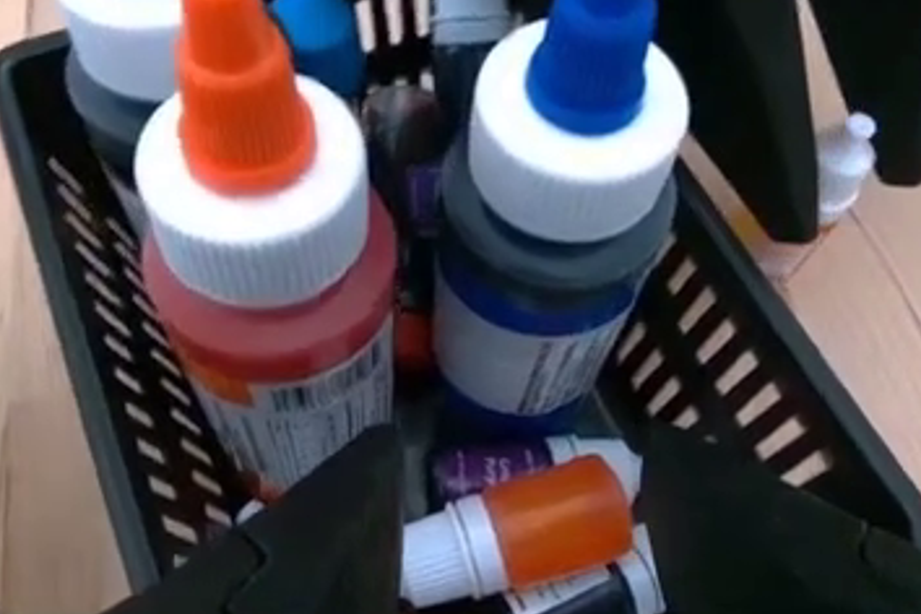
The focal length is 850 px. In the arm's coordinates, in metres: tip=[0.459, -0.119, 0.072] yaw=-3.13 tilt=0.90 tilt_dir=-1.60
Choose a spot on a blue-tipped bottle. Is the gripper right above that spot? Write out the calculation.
Blue-tipped bottle: pixel (560, 186)
Where the gripper would land: (501, 558)
Error right in the image ≈ 0.002 m
Error up in the image ≈ 0.027 m
Image right, in the arm's axes = (cos(yaw), sin(yaw)) = (cos(-3.13), sin(-3.13)) = (-1.000, -0.012)
Image up, in the arm's axes = (-sin(yaw), cos(yaw)) = (0.012, -1.000)
Move = error right * image right + error up * image up = 0.002 * (-1.000, -0.012) + 0.027 * (0.012, -1.000) = (-0.002, -0.027) m
Goal = tip + move = (0.459, -0.119) + (-0.002, -0.027) = (0.457, -0.146) m
Length of the move = sqrt((-0.002)^2 + (-0.027)^2) = 0.027 m
Lined up (within 0.02 m)? 0.027 >= 0.02, so no
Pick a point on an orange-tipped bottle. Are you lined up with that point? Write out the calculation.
Orange-tipped bottle: pixel (251, 238)
Where the gripper would land: (501, 558)
Error right in the image ≈ -0.033 m
Error up in the image ≈ 0.016 m
Image right, in the arm's axes = (cos(yaw), sin(yaw)) = (cos(-3.13), sin(-3.13)) = (-1.000, -0.012)
Image up, in the arm's axes = (-sin(yaw), cos(yaw)) = (0.012, -1.000)
Move = error right * image right + error up * image up = -0.033 * (-1.000, -0.012) + 0.016 * (0.012, -1.000) = (0.033, -0.016) m
Goal = tip + move = (0.459, -0.119) + (0.033, -0.016) = (0.492, -0.135) m
Length of the move = sqrt(0.033^2 + (-0.016)^2) = 0.037 m
Lined up (within 0.02 m)? 0.037 >= 0.02, so no
